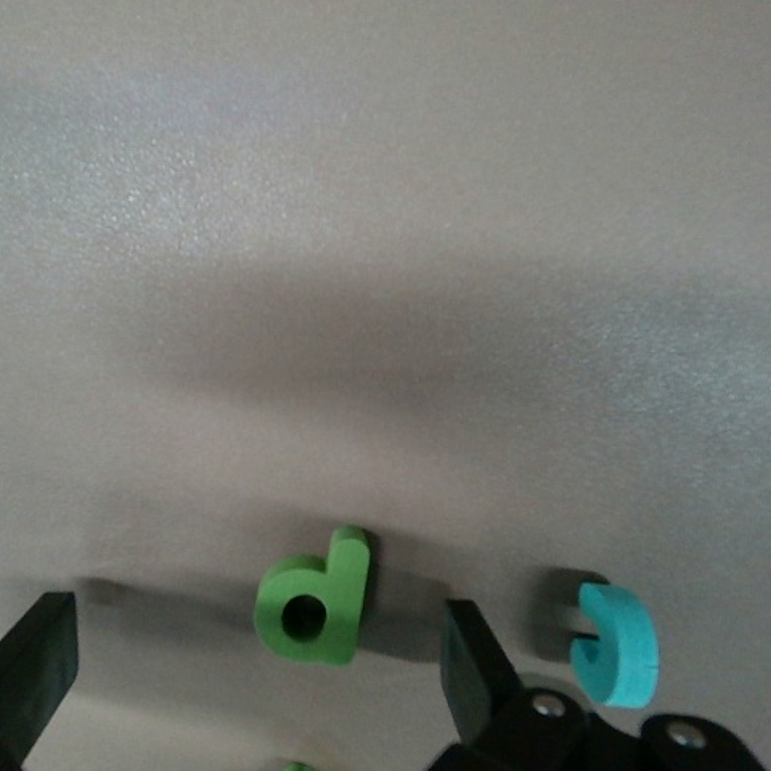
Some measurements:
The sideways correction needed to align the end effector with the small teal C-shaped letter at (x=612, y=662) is 3.0 in right.
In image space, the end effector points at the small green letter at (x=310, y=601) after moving up.
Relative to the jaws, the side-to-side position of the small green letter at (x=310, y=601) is 0.5 in right.
